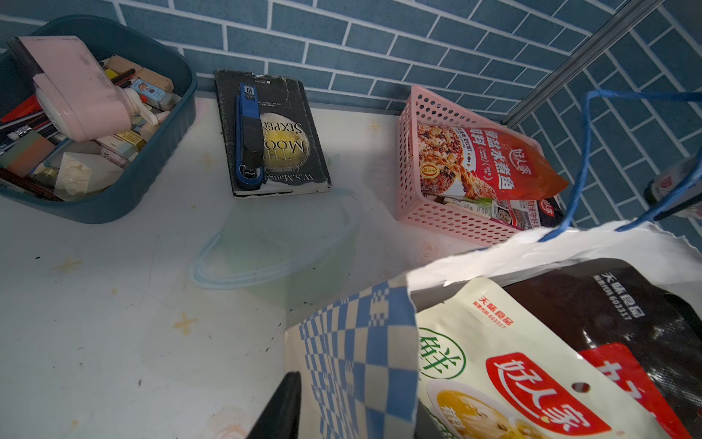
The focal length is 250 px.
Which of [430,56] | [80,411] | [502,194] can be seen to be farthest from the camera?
[430,56]

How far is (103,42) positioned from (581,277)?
0.564 metres

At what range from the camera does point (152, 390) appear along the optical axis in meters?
0.251

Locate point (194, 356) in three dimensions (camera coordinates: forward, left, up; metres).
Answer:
(0.273, 0.165, -0.127)

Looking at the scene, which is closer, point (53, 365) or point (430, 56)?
point (53, 365)

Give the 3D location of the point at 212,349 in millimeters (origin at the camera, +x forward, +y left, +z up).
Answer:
(281, 149, -123)

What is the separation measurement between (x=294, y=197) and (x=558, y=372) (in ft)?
1.117

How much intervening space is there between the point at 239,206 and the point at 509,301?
1.077 ft

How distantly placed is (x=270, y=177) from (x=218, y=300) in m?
0.170

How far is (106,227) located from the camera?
0.288 m

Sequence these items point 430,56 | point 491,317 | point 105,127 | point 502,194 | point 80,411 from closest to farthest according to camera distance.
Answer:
point 491,317, point 80,411, point 105,127, point 502,194, point 430,56

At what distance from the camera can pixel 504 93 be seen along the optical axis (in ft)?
2.055

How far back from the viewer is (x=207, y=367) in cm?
27.3

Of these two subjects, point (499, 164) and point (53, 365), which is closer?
point (53, 365)

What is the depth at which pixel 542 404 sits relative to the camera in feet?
0.518

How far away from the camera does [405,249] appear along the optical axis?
0.427m

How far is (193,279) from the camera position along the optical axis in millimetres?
299

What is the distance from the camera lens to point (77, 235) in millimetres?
276

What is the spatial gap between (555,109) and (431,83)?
0.371 metres

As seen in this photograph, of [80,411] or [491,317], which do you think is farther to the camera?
[80,411]

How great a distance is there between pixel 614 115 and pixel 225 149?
808 mm

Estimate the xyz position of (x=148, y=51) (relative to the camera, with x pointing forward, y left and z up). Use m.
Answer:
(0.334, 0.265, 0.232)

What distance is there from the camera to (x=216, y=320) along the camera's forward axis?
292 millimetres
